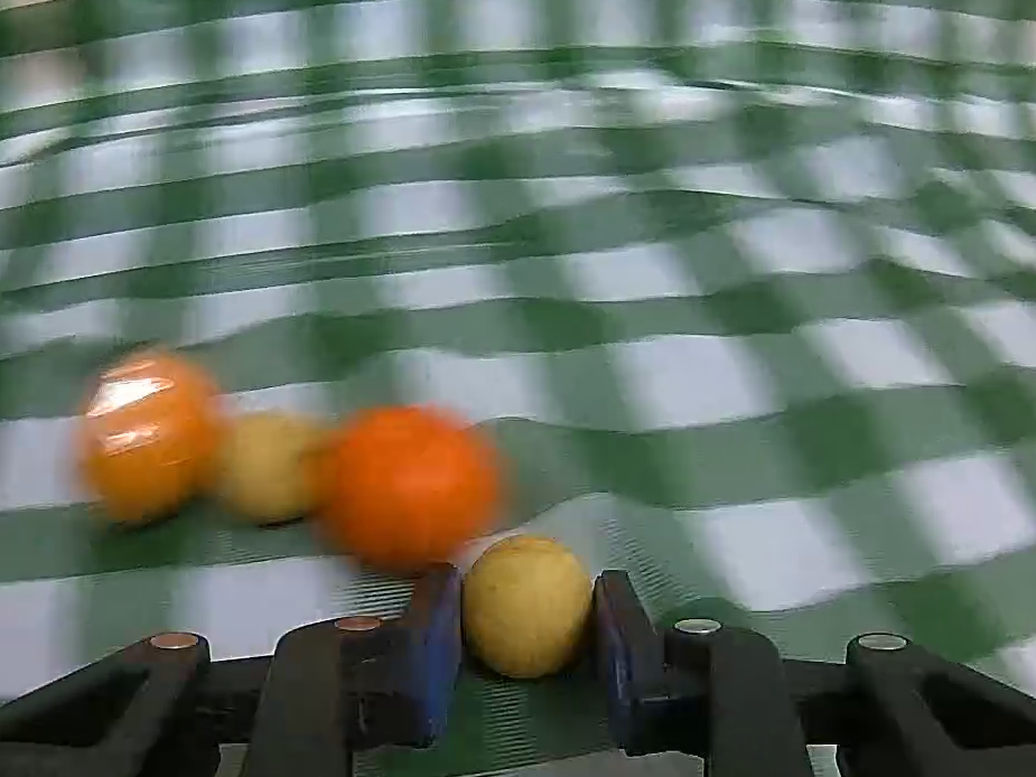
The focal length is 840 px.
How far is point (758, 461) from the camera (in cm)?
20.2
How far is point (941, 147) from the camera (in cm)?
35.6
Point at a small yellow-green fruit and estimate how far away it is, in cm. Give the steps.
Location: (526, 593)
Opposite edges: (526, 535), (526, 677)
Span in pixels = 677 − 535 = 142 px
Actual span ≈ 2.4 cm
Depth = focal length × actual span ÷ span in pixels = 840 × 2.4 ÷ 142 = 14.2 cm
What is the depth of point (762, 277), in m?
0.264
